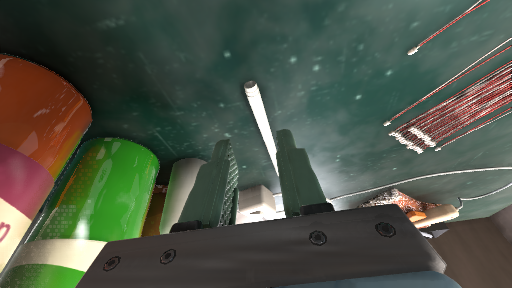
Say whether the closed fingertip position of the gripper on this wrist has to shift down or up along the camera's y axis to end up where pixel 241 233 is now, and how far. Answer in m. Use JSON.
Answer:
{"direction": "down", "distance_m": 0.022}

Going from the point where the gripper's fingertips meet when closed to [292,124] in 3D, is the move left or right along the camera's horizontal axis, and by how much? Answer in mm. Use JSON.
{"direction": "right", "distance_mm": 40}

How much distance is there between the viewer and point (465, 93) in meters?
0.214

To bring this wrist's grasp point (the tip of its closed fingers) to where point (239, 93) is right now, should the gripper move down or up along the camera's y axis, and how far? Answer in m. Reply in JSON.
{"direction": "up", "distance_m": 0.052}

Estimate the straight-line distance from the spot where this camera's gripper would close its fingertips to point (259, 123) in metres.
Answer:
0.063

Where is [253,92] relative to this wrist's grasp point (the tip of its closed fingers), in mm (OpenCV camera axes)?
(-2, -50, 26)

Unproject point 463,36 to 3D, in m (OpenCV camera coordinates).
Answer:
(0.166, -0.086, 0.167)

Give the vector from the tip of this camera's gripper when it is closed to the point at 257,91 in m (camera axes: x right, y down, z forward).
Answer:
(0.001, -0.051, 0.029)

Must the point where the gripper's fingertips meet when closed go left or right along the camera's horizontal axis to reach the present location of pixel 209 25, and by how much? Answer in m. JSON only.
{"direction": "left", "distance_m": 0.033}

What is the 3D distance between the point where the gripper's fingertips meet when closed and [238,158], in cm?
12.1

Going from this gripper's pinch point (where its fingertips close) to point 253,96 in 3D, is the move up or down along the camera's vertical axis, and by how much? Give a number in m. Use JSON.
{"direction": "up", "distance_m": 0.047}

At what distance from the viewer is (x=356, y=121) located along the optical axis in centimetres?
23.4

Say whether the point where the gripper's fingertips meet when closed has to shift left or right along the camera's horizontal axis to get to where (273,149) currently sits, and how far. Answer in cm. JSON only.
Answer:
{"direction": "right", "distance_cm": 2.1}

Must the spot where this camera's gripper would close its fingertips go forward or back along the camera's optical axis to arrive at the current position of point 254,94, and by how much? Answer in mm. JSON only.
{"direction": "forward", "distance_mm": 28}

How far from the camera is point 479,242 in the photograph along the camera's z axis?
9.716ft

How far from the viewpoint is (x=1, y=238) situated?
11.5cm

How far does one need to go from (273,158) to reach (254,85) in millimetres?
110

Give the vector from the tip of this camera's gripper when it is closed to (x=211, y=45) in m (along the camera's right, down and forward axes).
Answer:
(-0.034, -0.080, 0.005)
